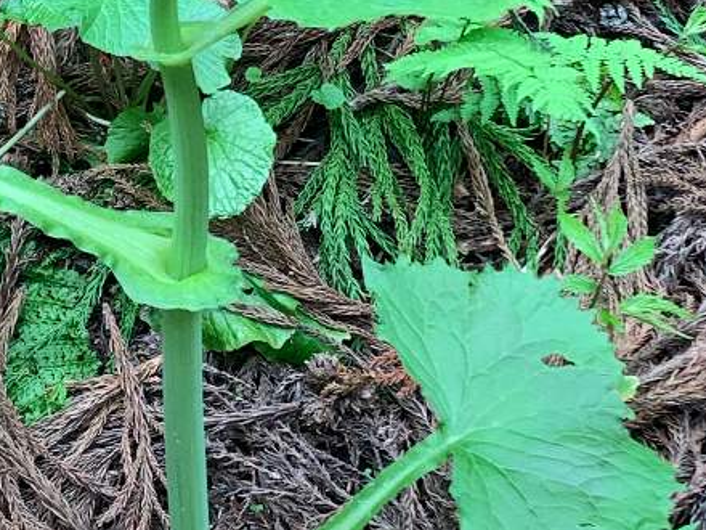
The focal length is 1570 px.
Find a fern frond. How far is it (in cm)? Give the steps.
Pixel: (539, 69)
Endpoints: (389, 69), (703, 73)
Size in pixels = sqrt((703 - 389)^2 + (73 - 69)^2) = 314 px
Real size ≈ 18.5 cm
Depth = focal length * real size / size in pixels = 1570 * 18.5 / 314 = 92.5 cm
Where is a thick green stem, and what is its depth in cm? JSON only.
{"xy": [190, 395], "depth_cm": 63.6}
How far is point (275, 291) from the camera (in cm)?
92.3
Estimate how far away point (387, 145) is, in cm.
98.7
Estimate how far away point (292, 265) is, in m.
0.93
